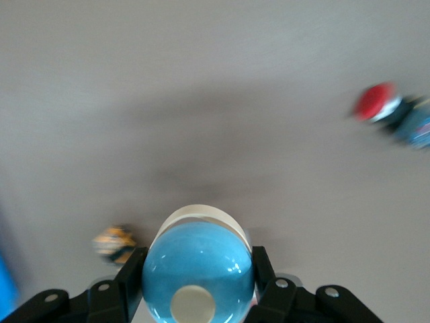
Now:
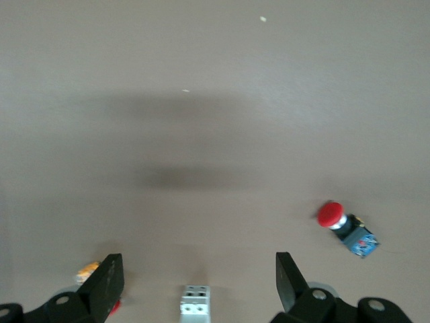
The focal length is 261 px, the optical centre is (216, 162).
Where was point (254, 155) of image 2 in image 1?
[256, 54]
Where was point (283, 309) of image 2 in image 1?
[336, 240]
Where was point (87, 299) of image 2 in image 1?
on the gripper
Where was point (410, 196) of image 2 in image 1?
out of view
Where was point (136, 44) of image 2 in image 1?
out of view
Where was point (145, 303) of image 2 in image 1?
hidden
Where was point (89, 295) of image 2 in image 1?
on the gripper
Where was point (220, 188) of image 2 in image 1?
[225, 107]
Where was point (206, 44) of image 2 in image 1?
out of view
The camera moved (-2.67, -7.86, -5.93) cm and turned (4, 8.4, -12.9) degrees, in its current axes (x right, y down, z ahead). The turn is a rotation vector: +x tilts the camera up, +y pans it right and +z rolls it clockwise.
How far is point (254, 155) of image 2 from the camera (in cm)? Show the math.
Match in image 1: (256, 54)
Lens distortion: small
Without the rotation = (256, 54) rotated by (-4, -8.4, 12.9) degrees = (237, 83)
Parallax in y = 83 - 155 = -72 px
Pixels from centre = 83 - 162 = -79 px
Depth = (focal length × move down - pixels from centre × move ahead) / parallax = (261 × (-7.86) - (-79) × (-5.93)) / (-72) = (-2051.46 - 468.47) / (-72) = -2519.93 / (-72) = 35.0 cm
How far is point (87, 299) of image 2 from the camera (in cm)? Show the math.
Match in image 1: it moves with the camera, so can't triangulate
Depth ≈ 11.1 cm
